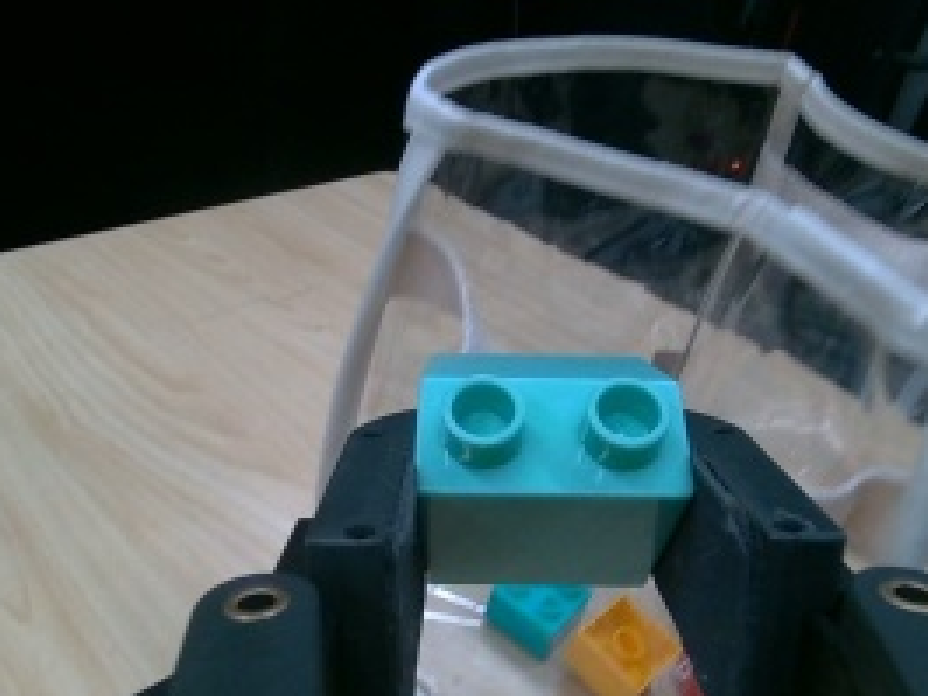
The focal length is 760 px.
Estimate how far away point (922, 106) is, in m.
1.688
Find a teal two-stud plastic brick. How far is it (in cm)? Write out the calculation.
Position in the image: (551, 470)
Edges: (418, 470), (688, 470)
Apparent span = 688 − 418 = 270 px
Actual span ≈ 3.2 cm
Depth = focal length × actual span ÷ apparent span = 760 × 3.2 ÷ 270 = 9.0 cm
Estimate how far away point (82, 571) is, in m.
0.320
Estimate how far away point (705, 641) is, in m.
0.085
